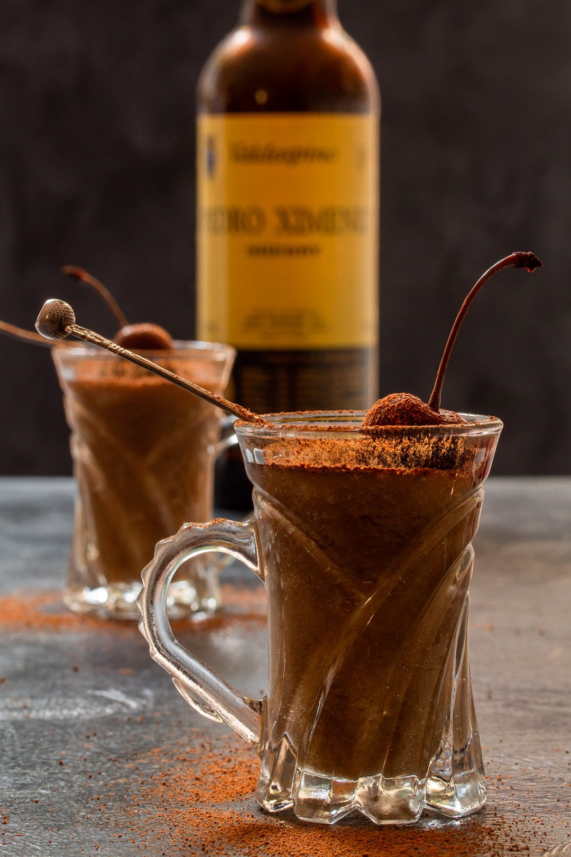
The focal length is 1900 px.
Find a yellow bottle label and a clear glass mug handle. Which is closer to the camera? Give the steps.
Yellow bottle label: pixel (287, 229), depth ≈ 80.6 cm
Clear glass mug handle: pixel (168, 645), depth ≈ 45.4 cm
Comparison: 45.4 < 80.6
Answer: clear glass mug handle
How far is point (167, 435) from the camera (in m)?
0.612
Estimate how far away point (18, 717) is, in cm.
50.9
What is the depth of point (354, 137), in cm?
80.1
